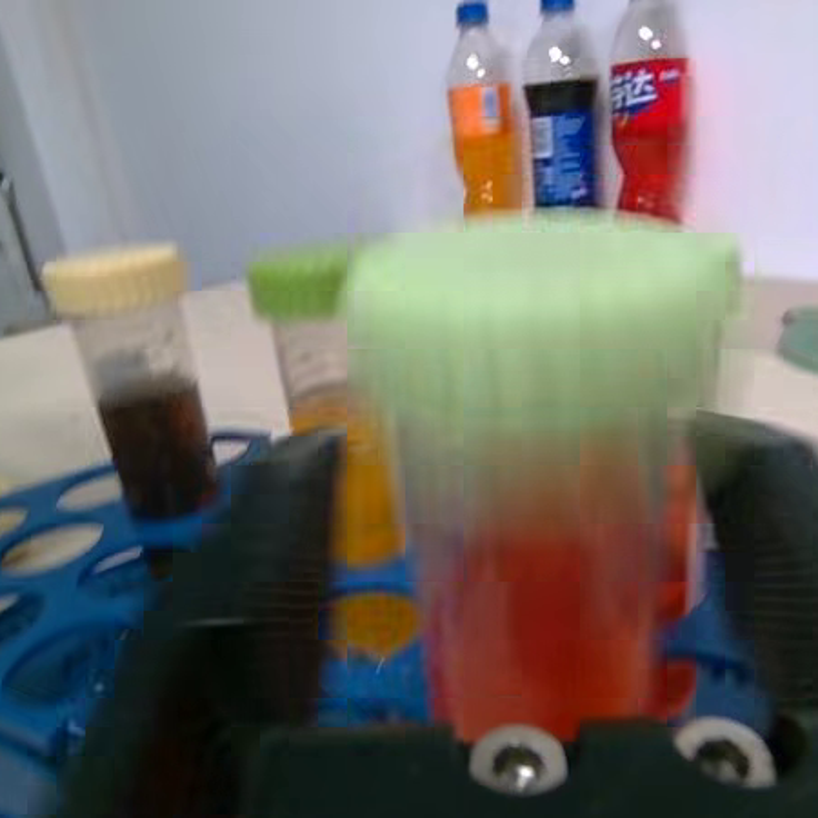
- So how long's the cap at x=139, y=277? (in centimetres) Leave out the unit.
= 3.5
- What's the distance from my viewpoint to the cap at x=139, y=277? (in centimetres) Leave out the unit.
= 18.2
